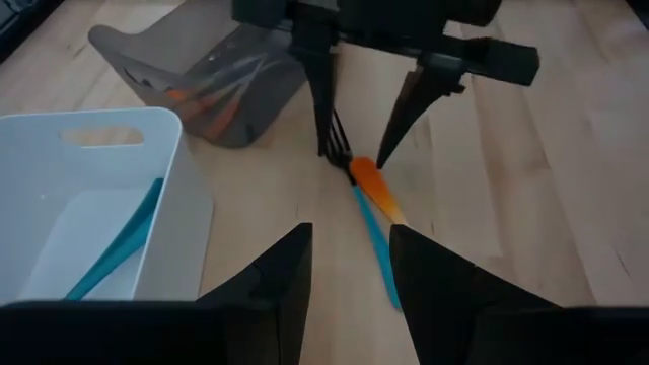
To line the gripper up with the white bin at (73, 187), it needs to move 212 mm left.
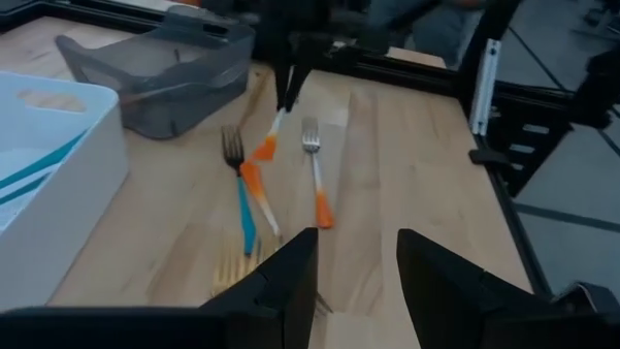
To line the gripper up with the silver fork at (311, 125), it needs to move 41 mm left.
